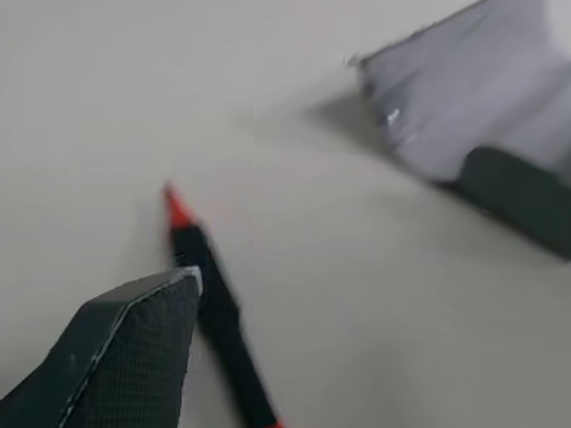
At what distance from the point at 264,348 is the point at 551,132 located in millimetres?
174

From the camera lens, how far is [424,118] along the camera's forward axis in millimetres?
260

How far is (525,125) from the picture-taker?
0.866 ft

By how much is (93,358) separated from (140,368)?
11 millimetres

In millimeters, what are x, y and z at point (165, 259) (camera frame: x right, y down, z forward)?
(-42, 16, 205)

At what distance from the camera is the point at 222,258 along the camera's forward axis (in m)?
0.20

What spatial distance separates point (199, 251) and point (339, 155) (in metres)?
0.09

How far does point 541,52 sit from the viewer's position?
1.028ft

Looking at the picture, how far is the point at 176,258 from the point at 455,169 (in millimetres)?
120

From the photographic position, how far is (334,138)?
0.26 m

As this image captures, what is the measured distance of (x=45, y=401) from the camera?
0.06 meters

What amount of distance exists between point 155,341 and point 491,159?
15.5 centimetres

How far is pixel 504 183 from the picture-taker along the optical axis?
202 mm

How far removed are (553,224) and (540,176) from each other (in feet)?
0.06

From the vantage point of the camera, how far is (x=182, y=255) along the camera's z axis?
192 mm

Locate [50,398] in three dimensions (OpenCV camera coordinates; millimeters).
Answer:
(-25, 20, 63)

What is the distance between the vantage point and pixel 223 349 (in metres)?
0.17

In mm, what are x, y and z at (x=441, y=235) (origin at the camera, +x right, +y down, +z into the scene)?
(61, 8, 214)
